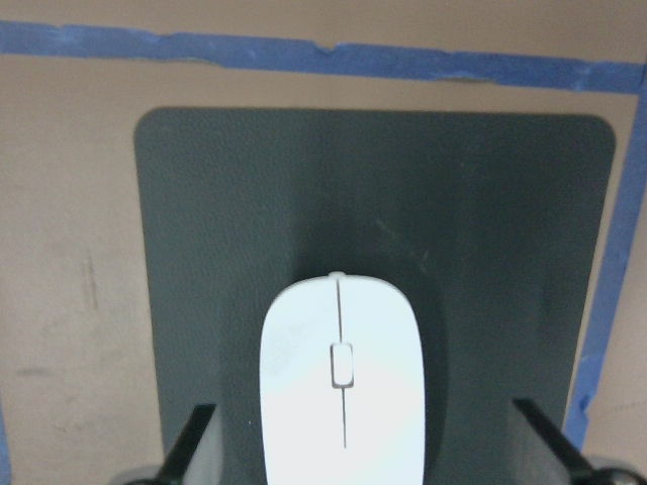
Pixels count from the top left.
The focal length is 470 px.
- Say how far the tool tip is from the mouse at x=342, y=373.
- 0.015 m
